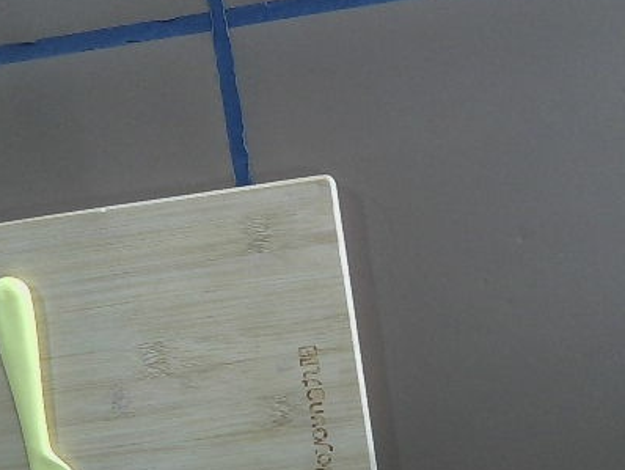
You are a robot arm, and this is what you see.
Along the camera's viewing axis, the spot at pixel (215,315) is 38 cm out.
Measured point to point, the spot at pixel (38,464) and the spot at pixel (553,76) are 34 cm apart.
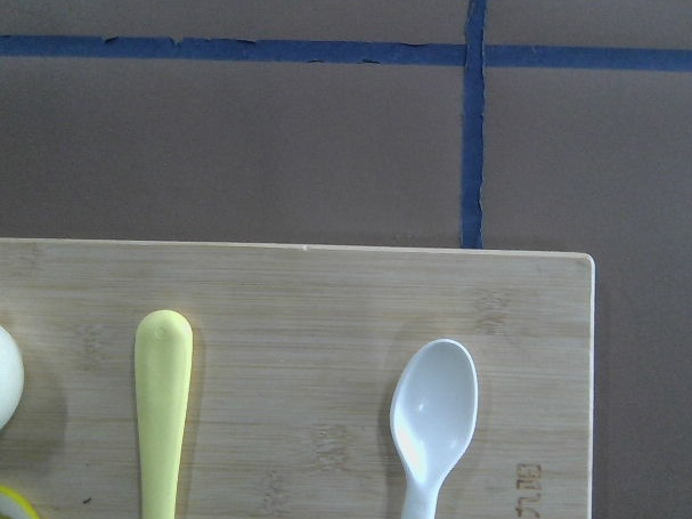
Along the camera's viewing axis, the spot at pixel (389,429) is 21 cm out.
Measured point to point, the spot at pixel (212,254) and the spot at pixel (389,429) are 10 cm apart.
